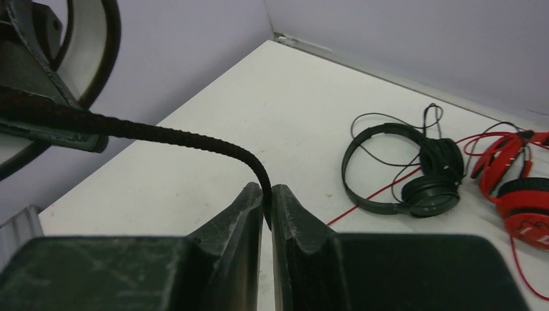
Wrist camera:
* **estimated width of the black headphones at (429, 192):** 0.171 m
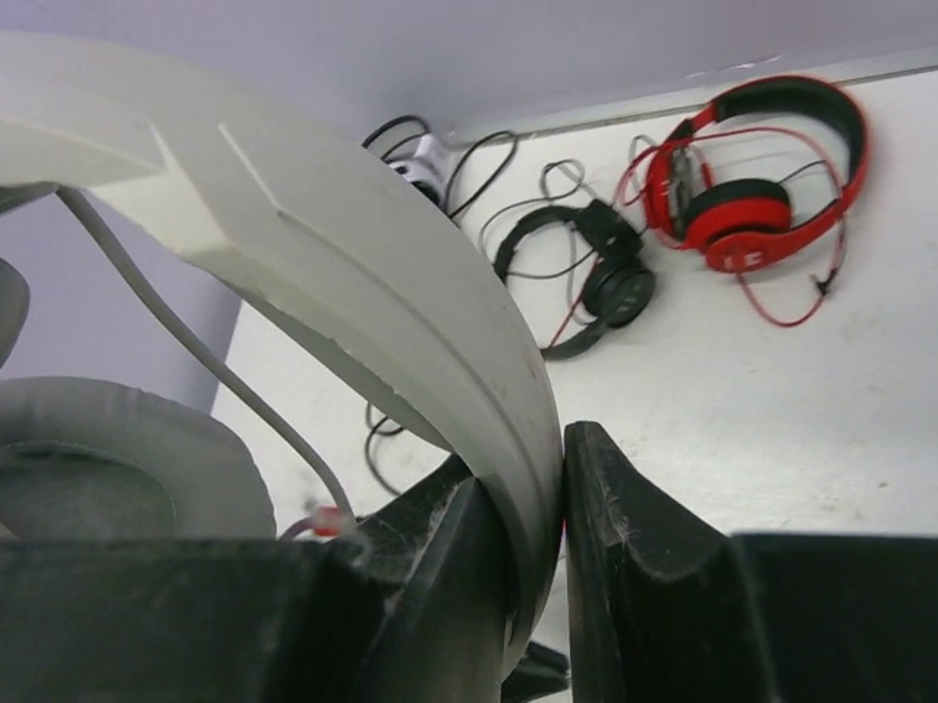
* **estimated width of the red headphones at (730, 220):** 0.190 m
